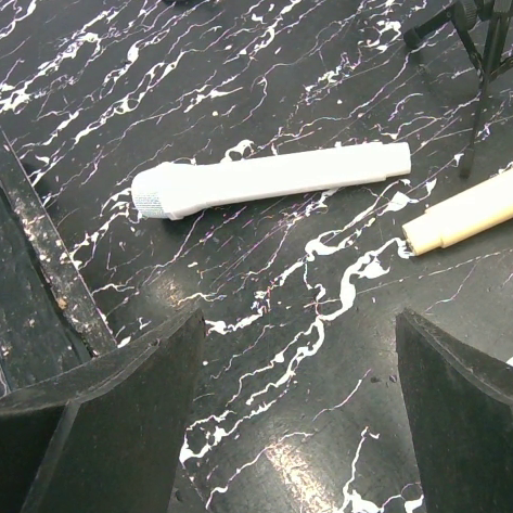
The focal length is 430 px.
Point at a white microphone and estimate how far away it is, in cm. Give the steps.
Pixel: (172, 190)
Edges: (133, 195), (410, 167)
Apparent size = √((410 − 133)² + (195 − 167)²) = 278 px
Actual size ≈ 23.0 cm
Distance from the camera = focal length × actual size / apparent size = 430 × 23.0 / 278 = 35.6 cm
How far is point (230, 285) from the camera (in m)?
0.351
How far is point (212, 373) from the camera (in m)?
0.326
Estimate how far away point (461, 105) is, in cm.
36.7
